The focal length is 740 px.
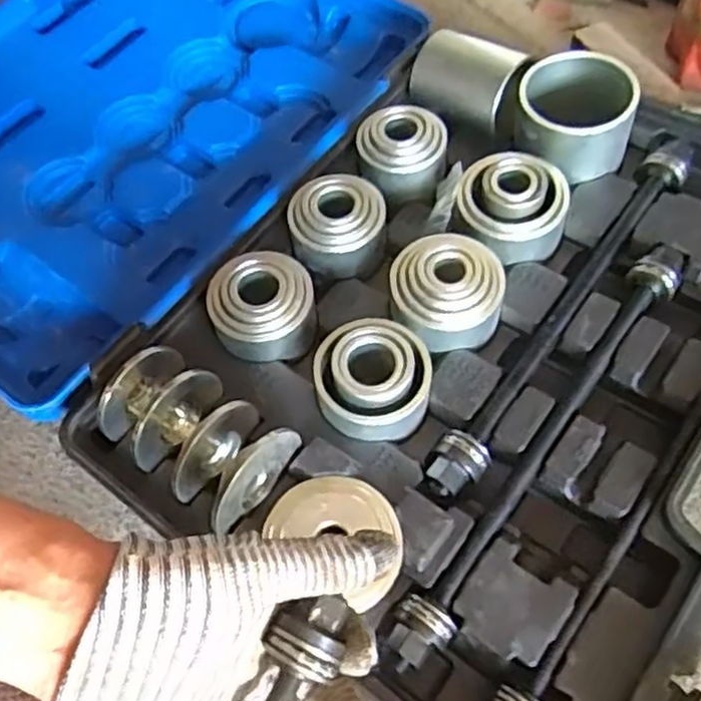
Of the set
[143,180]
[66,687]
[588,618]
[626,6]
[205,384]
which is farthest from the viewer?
[626,6]

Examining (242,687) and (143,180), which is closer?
(242,687)

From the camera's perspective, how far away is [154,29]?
0.731m

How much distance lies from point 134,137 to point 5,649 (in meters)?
0.502

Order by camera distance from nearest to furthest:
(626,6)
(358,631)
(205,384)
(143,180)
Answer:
(358,631)
(205,384)
(143,180)
(626,6)

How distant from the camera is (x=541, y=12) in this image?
2.493ft

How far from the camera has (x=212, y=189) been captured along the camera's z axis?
63.9 centimetres

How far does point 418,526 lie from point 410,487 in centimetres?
2.7

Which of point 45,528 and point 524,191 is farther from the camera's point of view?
point 524,191

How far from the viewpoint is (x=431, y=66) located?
0.620 m

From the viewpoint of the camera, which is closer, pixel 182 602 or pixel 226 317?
pixel 182 602

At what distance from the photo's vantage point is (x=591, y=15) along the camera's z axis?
0.741 metres

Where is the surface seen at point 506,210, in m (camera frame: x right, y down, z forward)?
(0.111, -0.100, 0.529)

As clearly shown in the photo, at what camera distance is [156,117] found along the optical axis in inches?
26.70

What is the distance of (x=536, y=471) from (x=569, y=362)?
0.272 feet

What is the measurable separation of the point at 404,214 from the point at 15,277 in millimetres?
322

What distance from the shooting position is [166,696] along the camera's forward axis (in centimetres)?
29.1

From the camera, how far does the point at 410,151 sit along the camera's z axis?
0.572 m

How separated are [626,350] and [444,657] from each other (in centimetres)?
23.3

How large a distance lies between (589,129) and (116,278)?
38.0cm

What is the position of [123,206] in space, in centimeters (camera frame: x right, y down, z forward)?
(-19.3, -12.3, 62.5)

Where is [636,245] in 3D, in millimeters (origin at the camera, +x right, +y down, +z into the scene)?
(209, -77, 550)

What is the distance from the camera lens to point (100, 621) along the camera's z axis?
271 mm
